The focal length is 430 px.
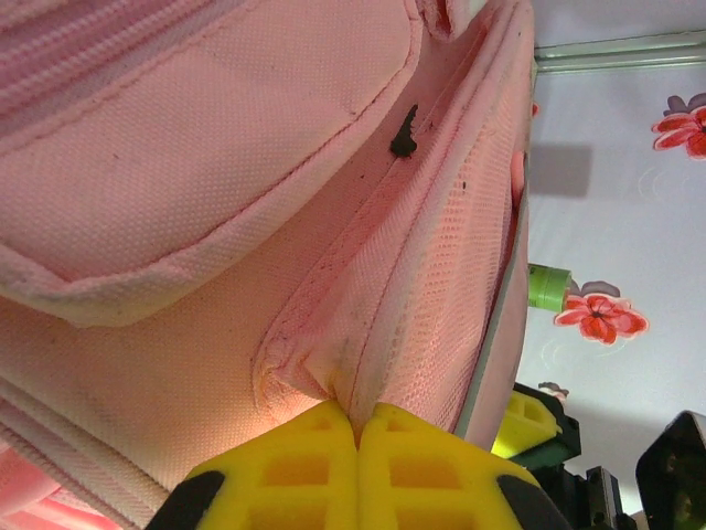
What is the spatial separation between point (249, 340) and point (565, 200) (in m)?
0.648

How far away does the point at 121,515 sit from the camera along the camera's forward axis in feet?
0.279

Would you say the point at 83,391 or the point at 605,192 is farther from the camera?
the point at 605,192

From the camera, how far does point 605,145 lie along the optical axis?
24.30 inches

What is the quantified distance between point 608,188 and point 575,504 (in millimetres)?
529

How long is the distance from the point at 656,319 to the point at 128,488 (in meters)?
0.674

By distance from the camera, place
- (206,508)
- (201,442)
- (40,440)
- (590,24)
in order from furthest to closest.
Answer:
(590,24) > (201,442) > (40,440) > (206,508)

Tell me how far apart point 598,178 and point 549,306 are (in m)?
0.259

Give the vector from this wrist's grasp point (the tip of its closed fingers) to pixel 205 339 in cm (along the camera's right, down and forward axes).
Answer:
(-3.6, -1.2, 0.6)

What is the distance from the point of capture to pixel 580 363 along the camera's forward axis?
2.069 feet

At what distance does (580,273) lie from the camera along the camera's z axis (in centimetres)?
63.2

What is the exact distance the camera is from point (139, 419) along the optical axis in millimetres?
90

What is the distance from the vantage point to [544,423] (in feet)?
0.683

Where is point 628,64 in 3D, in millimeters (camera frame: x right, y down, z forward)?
(383, -278, 597)

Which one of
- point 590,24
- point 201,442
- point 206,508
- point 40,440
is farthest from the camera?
point 590,24

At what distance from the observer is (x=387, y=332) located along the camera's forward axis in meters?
0.086

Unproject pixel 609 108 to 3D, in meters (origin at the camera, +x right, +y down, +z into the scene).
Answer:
(0.367, -0.223, 0.614)

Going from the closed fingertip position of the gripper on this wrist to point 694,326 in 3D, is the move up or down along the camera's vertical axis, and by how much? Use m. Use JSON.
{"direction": "down", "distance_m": 0.050}

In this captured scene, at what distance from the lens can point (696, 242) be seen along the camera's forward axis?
1.833ft

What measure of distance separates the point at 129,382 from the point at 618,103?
0.715m

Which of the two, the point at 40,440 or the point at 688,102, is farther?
the point at 688,102

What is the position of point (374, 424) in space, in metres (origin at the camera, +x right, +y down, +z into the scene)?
(0.004, 0.029, 0.078)

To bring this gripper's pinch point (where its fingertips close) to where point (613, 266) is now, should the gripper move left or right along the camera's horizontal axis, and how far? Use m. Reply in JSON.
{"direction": "right", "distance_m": 0.369}

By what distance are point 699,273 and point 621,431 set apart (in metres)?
0.238

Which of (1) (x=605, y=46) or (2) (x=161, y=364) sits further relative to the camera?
(1) (x=605, y=46)

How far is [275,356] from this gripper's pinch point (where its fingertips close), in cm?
2.5

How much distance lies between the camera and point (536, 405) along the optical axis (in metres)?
0.215
